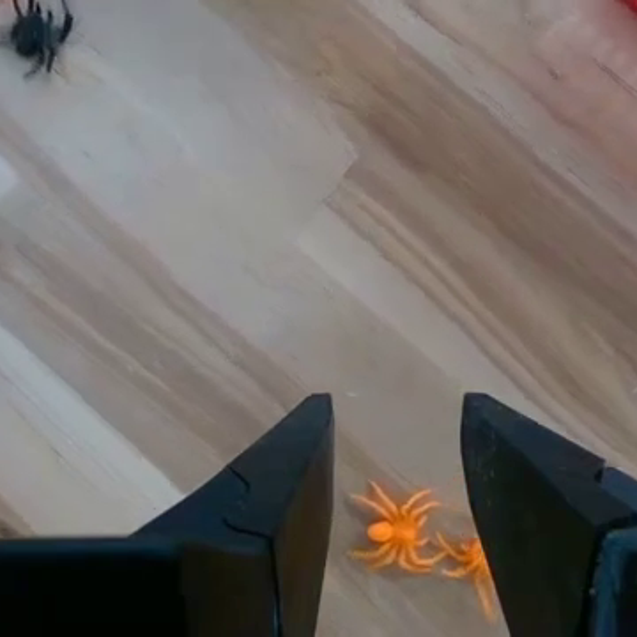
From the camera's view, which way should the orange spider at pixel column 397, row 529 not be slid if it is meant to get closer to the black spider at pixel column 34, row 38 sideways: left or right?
right
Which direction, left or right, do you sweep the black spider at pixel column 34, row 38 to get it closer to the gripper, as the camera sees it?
right
